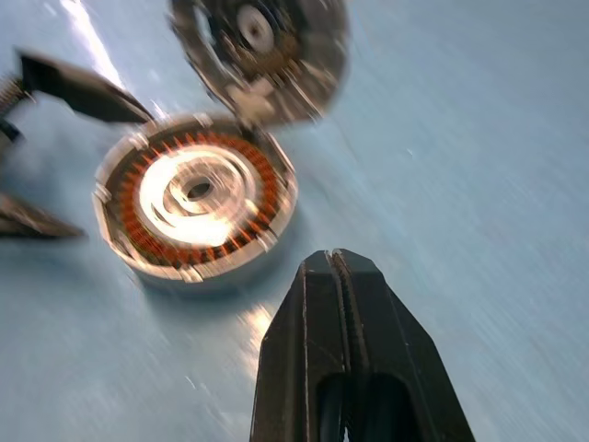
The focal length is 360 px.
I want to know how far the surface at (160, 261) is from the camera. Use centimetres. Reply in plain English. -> The camera is 17.7 centimeters from the surface at (160, 261).
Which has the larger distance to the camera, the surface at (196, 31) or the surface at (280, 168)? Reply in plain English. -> Farther: the surface at (280, 168)
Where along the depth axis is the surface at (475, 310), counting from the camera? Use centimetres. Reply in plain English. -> Estimated at 19.5 centimeters.
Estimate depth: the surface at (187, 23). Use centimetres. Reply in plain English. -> Maybe 16.7 centimeters.
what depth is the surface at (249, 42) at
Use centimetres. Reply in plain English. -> The surface at (249, 42) sits about 16.7 centimeters away.
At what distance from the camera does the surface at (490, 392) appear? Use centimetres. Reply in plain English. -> Roughly 17.3 centimeters from the viewpoint.
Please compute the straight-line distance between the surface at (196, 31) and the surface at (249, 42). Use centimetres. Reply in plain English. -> approx 2.6 centimeters
